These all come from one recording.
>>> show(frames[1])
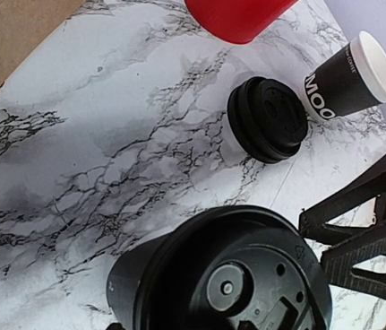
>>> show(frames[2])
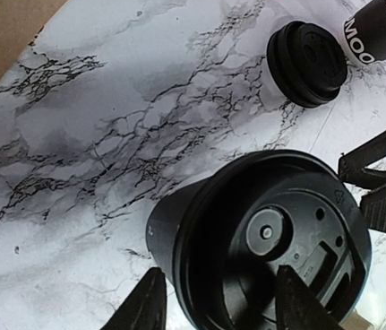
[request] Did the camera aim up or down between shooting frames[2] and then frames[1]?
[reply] up
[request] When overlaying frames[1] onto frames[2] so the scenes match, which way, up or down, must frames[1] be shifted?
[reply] up
